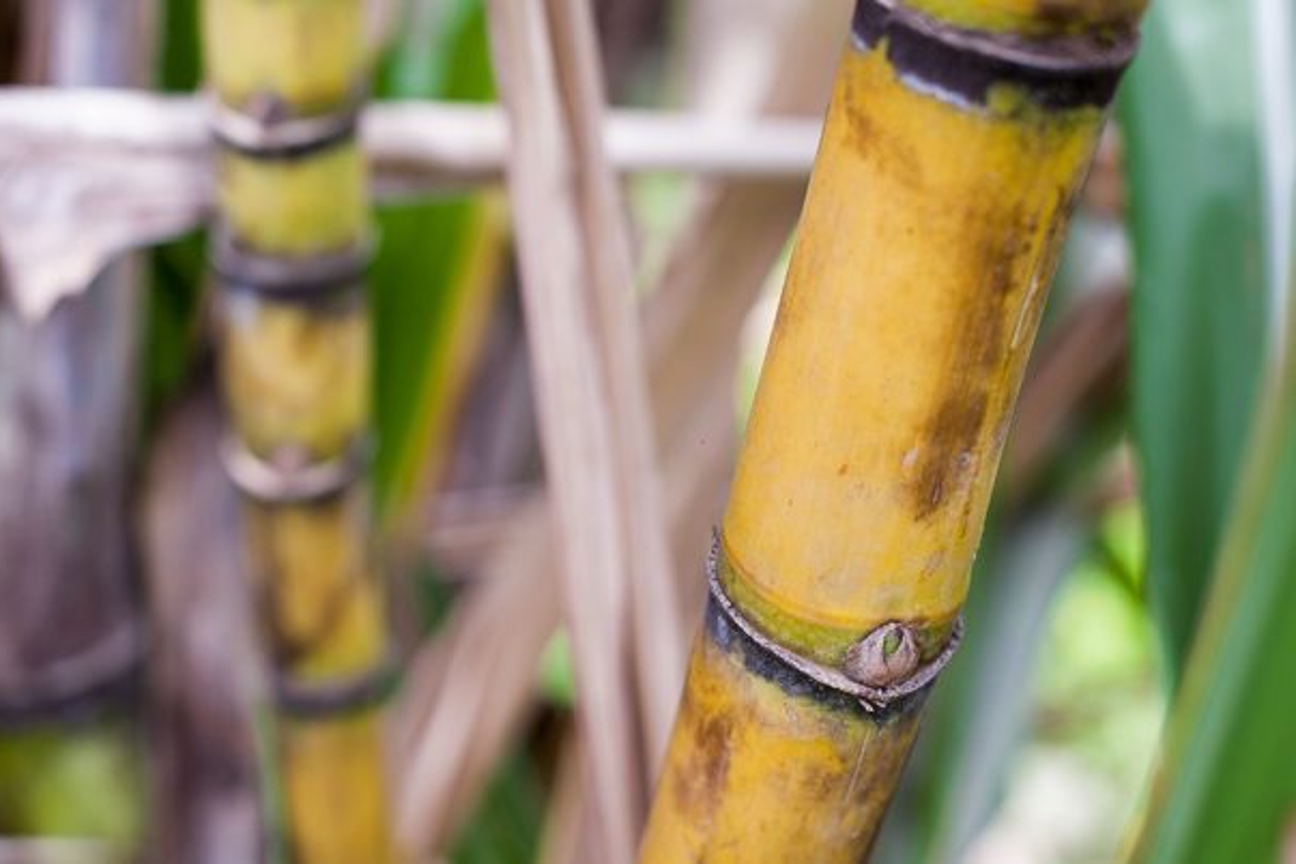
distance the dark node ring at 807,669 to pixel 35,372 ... 9.8 inches.
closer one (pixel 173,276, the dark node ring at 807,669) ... The dark node ring at 807,669.
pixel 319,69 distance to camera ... 18.3 inches.
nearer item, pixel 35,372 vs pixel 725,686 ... Pixel 725,686.
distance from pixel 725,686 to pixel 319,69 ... 5.9 inches.
